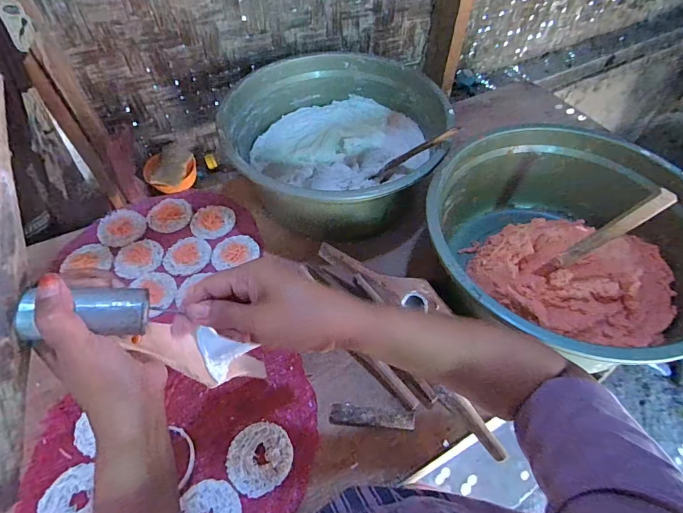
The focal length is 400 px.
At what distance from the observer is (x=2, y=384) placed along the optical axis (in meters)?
0.275

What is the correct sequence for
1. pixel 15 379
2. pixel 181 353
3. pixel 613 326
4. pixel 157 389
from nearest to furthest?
pixel 15 379, pixel 157 389, pixel 181 353, pixel 613 326

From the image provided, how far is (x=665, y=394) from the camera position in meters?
1.439

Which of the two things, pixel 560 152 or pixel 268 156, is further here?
pixel 268 156

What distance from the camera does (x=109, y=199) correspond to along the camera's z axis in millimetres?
850

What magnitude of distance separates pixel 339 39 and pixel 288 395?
2.609 feet

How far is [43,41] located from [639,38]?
169.1cm

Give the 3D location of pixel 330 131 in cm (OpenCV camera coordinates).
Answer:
(-2.0, -25.5, 80.1)

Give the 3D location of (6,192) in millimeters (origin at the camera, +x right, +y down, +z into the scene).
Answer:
(-195, -38, 246)

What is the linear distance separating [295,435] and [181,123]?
2.349 feet

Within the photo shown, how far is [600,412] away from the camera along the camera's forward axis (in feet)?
1.002

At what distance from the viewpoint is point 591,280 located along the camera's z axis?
1.857 ft

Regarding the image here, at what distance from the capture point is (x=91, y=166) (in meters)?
0.795

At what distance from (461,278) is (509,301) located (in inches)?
5.14

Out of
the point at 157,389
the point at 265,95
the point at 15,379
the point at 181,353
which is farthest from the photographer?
the point at 265,95

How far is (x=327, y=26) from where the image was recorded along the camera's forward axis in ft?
2.929

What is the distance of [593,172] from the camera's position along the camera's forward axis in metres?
0.667

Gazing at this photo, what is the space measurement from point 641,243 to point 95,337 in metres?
0.729

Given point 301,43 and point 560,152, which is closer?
point 560,152

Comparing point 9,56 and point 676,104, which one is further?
point 676,104

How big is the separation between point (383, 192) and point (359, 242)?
161mm

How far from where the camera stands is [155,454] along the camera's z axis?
0.320 meters

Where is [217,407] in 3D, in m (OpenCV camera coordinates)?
(-0.172, 0.211, 0.582)
